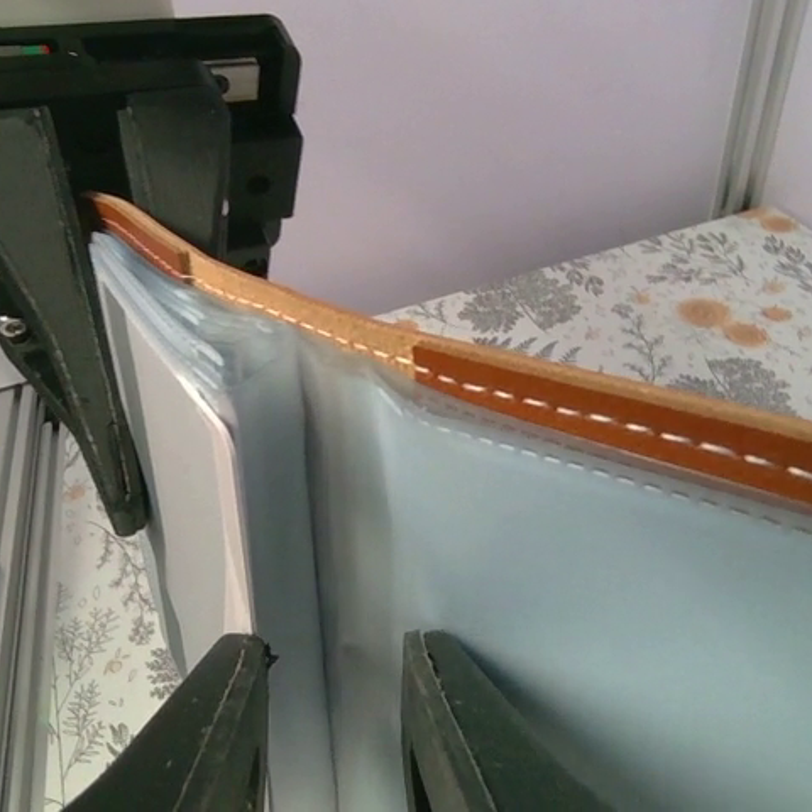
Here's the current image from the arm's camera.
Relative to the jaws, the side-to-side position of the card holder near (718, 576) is 30 mm to the right.
